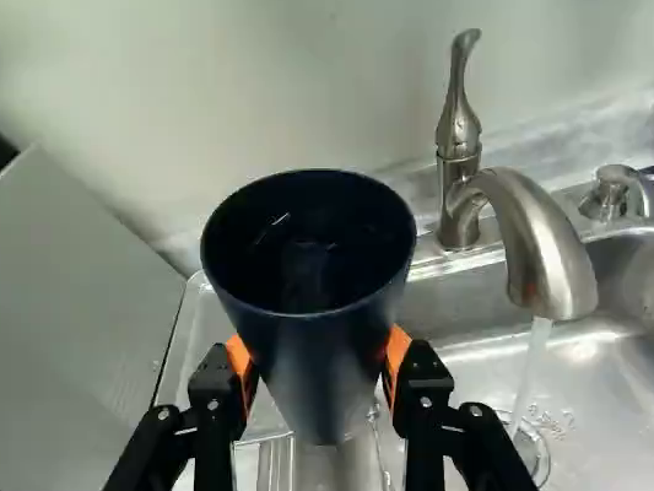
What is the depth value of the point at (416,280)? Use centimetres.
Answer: It's roughly 44.6 cm from the lens.
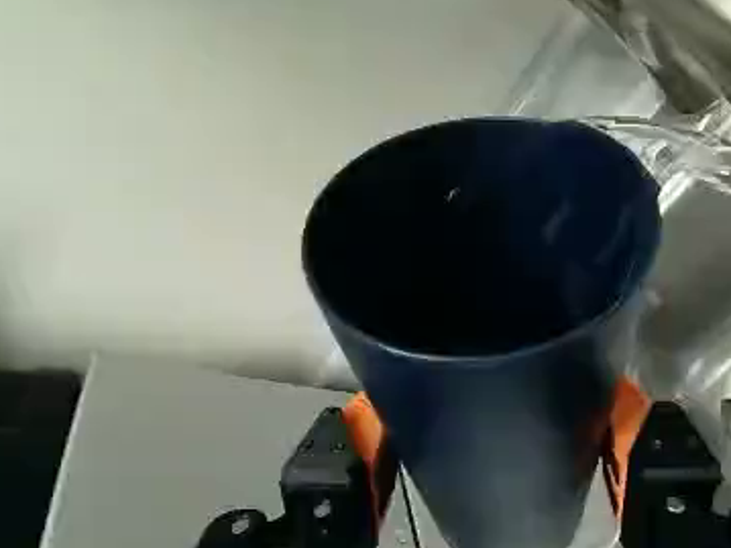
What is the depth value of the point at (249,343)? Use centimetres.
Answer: It's roughly 62.6 cm from the lens.
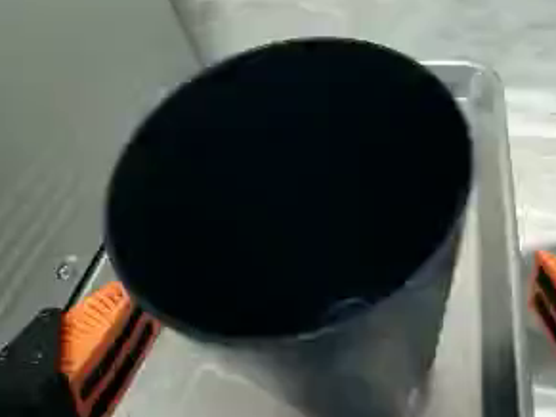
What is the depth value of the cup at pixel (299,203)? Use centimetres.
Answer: It's roughly 17.7 cm from the lens.
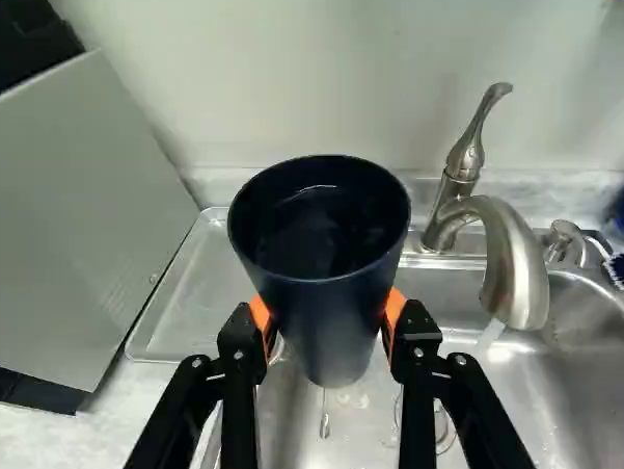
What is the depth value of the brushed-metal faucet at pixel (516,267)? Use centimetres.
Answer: It's roughly 19.4 cm from the lens.
